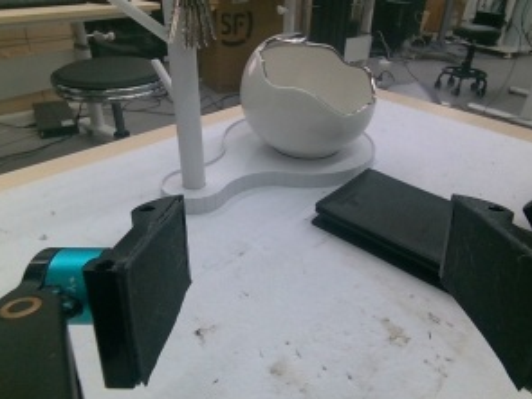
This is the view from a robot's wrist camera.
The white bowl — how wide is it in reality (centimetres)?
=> 12.3 cm.
